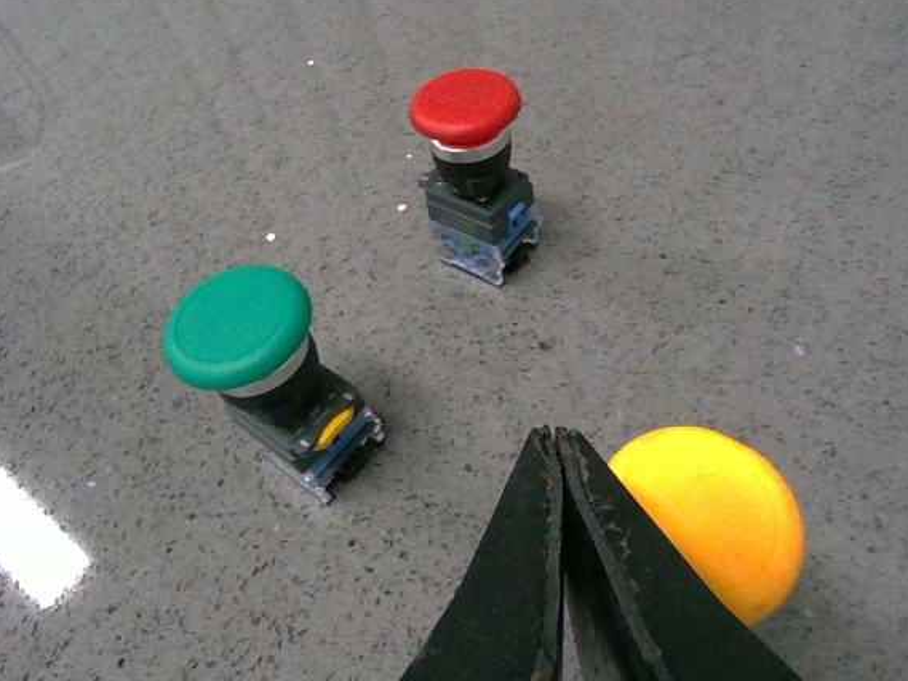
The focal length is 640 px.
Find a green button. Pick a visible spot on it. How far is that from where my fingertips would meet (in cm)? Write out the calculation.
Where the fingertips would meet: at (529, 447), depth ≈ 10.0 cm
Green button: at (240, 325), depth ≈ 16.9 cm
Ahead = object depth - fingertip depth = 16.9 - 10.0 = 6.9 cm
Right of the fingertips ≈ -7.2 cm
Down from the fingertips ≈ -1.7 cm
Distance = √(ahead² + right² + down²) = √(6.9² + (-7.2)² + (-1.7)²) = 10.1 cm
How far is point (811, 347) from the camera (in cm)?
23.2
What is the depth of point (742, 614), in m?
0.113
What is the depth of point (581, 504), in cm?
8.0
